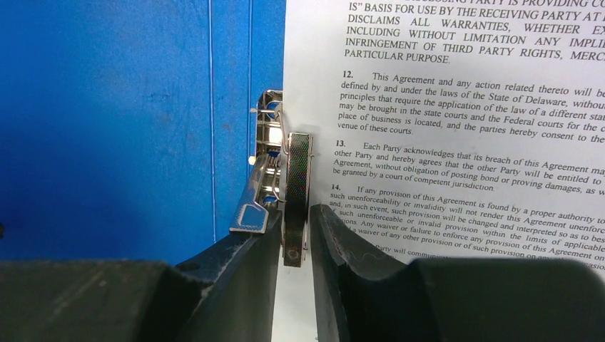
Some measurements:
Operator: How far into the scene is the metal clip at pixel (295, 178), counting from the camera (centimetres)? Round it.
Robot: 15
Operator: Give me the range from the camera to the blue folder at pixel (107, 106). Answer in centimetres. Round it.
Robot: 16
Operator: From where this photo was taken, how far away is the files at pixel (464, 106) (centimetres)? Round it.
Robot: 13
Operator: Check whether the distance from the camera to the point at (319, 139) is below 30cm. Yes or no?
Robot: yes
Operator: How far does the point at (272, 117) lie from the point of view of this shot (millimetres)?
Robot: 145
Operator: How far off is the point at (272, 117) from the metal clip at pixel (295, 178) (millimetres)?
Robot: 31
